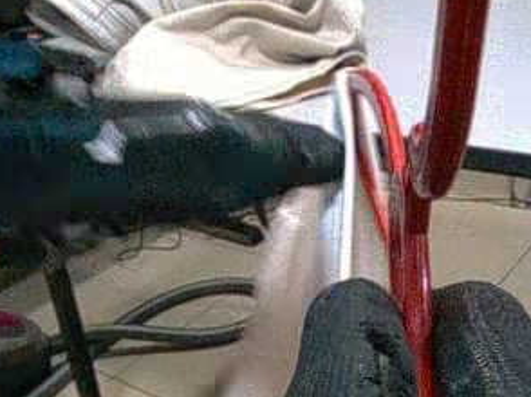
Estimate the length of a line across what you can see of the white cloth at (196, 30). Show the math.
True size: about 31.7 cm
Endpoints: (72, 38), (361, 20)
Size in pixels = sqrt((361 - 72)^2 + (38 - 20)^2) = 290 px
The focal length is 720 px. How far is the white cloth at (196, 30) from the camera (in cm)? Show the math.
Depth = focal length * true size / size in pixels = 720 * 31.7 / 290 = 78.7 cm
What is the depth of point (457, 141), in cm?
8.0
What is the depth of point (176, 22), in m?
0.718
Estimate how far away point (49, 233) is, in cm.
17.3
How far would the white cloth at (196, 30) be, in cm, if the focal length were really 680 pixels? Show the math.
Depth = focal length * true size / size in pixels = 680 * 31.7 / 290 = 74.3 cm
